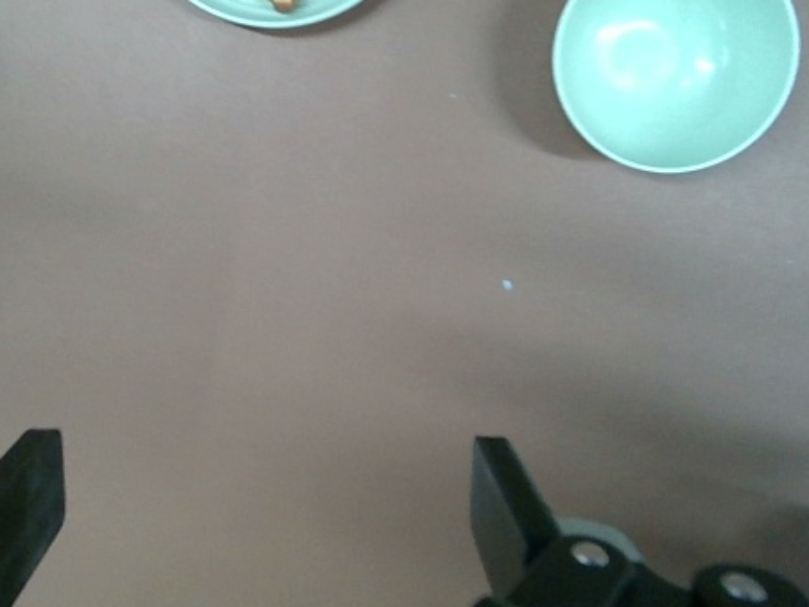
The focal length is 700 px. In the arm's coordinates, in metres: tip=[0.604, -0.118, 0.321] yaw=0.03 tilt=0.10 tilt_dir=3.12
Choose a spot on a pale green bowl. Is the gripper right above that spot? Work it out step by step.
Pale green bowl: pixel (675, 51)
Spot straight below the gripper: (344, 261)
Error right in the image ~ 0.211 m
Error up in the image ~ 0.136 m
Image right, in the arm's axes = (cos(yaw), sin(yaw)) = (cos(0.03), sin(0.03)) = (1.000, 0.030)
Image up, in the arm's axes = (-sin(yaw), cos(yaw)) = (-0.030, 1.000)
Move = error right * image right + error up * image up = 0.211 * (1.000, 0.030) + 0.136 * (-0.030, 1.000) = (0.207, 0.142) m
Goal = tip + move = (0.604, -0.118) + (0.207, 0.142) = (0.811, 0.024) m
Distance to move = sqrt(0.207**2 + 0.142**2) = 0.251 m
Lined up (within 0.02 m)? 0.251 >= 0.02, so no
